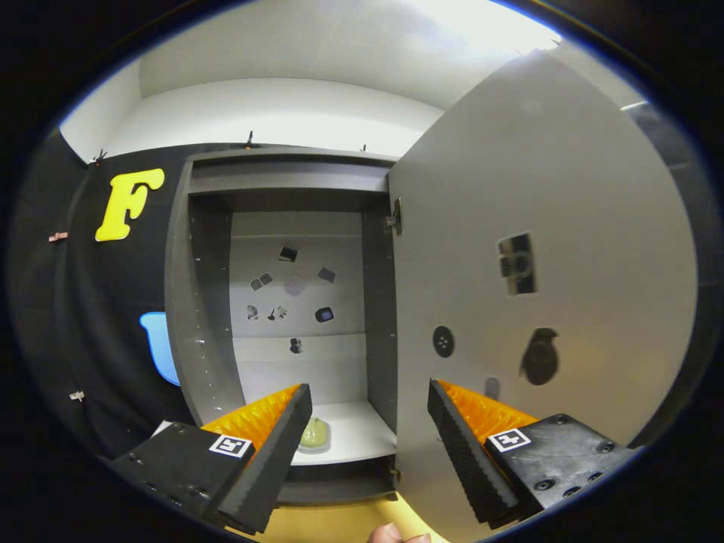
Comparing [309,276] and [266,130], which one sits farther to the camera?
[266,130]

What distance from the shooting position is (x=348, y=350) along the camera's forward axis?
0.611 metres

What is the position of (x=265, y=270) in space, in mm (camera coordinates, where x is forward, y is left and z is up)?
(584, 239, 5)

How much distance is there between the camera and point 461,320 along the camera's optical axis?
0.785 feet

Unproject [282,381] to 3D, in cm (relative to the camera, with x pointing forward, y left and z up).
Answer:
(55.2, 20.6, -32.1)

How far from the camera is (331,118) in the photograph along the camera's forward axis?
41.93 inches

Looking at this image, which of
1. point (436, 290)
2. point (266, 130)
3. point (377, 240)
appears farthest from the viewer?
point (266, 130)

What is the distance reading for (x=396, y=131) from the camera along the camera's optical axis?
1.192 metres

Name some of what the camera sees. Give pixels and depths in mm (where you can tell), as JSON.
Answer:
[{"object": "bottom shelf", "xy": [356, 434], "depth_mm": 420}, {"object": "open cabinet", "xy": [213, 302], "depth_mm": 440}, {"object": "cabinet door", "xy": [543, 249]}]

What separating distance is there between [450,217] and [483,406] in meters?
0.223

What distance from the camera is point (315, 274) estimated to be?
2.026 ft

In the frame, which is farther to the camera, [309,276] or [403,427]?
[309,276]

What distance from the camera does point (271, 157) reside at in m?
0.364

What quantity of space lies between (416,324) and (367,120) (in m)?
1.334

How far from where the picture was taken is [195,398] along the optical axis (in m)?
0.272

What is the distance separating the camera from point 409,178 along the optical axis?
0.345 m

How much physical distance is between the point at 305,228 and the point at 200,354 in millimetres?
429

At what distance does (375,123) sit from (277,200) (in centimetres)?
103.5
